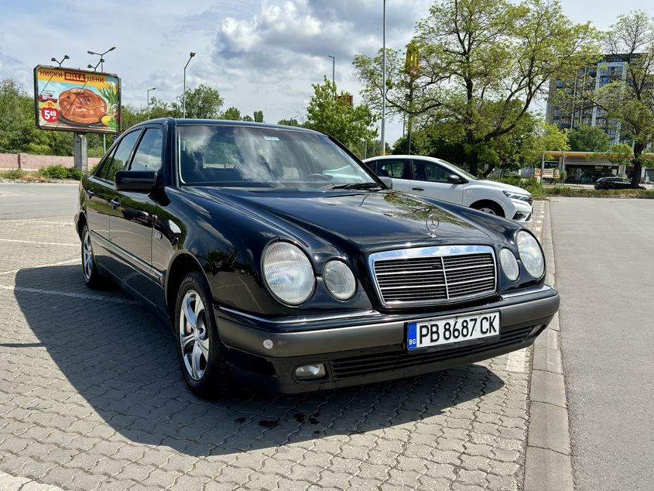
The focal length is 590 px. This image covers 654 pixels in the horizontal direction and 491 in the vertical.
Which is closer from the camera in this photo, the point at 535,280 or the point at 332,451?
the point at 332,451

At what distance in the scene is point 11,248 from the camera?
335 inches

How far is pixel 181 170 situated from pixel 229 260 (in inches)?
50.8

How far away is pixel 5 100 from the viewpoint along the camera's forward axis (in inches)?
2770

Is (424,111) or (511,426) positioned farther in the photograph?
(424,111)

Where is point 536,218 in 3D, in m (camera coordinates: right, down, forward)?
(6.08, -0.80, 16.95)

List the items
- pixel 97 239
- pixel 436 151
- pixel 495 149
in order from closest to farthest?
1. pixel 97 239
2. pixel 495 149
3. pixel 436 151

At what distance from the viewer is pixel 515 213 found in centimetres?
1162

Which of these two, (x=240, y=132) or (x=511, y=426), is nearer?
(x=511, y=426)

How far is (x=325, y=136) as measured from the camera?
4.95 meters

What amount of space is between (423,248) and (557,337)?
244 cm

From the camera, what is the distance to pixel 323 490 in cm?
243

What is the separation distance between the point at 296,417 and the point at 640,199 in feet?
136

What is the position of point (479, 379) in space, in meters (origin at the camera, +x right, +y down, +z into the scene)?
(0.98, 0.86, 3.78)

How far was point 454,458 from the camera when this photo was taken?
2.74m

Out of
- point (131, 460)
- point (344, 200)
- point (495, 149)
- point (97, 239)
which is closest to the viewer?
point (131, 460)

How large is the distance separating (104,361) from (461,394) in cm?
231

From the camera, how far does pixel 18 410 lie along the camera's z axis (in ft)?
10.2

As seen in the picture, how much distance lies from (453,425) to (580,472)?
0.65m

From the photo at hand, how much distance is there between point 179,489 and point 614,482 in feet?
6.10

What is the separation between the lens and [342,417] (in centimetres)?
314

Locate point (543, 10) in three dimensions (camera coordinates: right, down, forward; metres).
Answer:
(10.69, -11.59, 28.71)

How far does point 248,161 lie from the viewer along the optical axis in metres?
4.09
